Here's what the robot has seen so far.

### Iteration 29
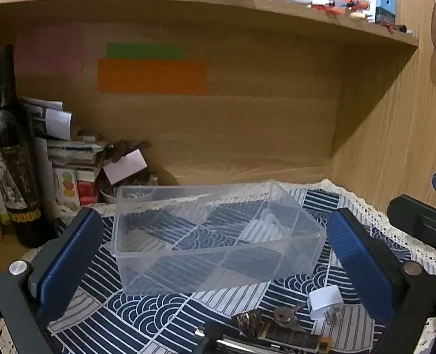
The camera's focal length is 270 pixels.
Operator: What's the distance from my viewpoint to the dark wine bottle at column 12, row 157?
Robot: 0.274 m
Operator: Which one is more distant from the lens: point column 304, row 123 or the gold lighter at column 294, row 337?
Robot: point column 304, row 123

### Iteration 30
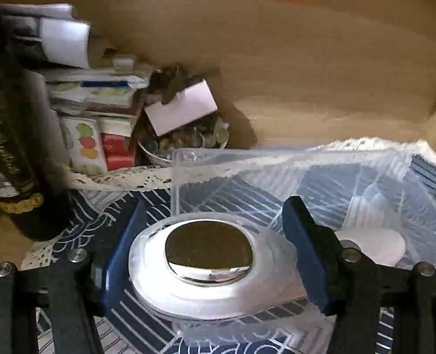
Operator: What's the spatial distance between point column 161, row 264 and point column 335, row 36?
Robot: 0.344 m
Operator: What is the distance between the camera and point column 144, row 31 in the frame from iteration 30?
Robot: 0.276 m

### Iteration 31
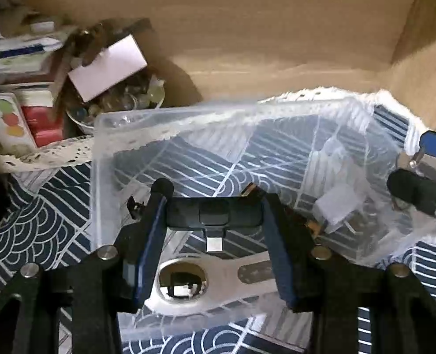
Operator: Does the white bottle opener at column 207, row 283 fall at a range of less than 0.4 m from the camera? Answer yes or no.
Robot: yes
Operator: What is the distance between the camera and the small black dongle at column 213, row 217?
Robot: 0.119 m
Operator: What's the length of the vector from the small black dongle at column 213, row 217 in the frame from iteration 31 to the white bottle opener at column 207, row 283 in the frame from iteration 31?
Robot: 0.066 m
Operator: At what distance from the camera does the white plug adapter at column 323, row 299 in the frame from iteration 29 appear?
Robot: 0.271 m
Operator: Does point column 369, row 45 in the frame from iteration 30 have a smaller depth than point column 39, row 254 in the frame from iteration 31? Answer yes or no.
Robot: no
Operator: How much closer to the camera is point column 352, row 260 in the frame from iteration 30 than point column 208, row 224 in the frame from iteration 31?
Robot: 0.044 m
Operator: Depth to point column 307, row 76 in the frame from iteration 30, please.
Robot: 0.338 m
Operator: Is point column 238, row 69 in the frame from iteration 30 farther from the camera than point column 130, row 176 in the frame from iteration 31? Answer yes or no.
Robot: yes
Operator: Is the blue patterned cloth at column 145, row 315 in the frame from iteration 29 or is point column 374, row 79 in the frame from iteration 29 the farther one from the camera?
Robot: point column 374, row 79 in the frame from iteration 29
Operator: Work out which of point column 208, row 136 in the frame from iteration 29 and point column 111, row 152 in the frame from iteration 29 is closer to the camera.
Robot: point column 111, row 152 in the frame from iteration 29
